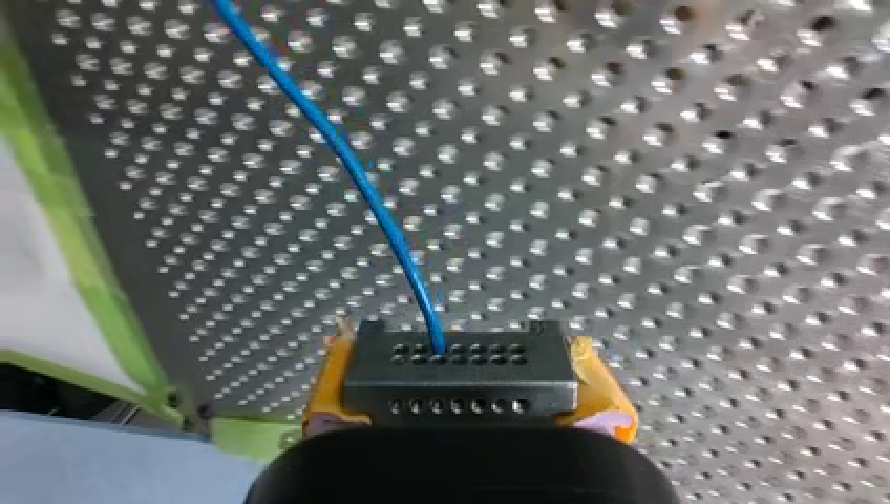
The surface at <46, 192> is 0.000 metres above the table.
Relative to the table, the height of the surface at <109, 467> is 0.033 metres.
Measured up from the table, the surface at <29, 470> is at 0.055 metres.
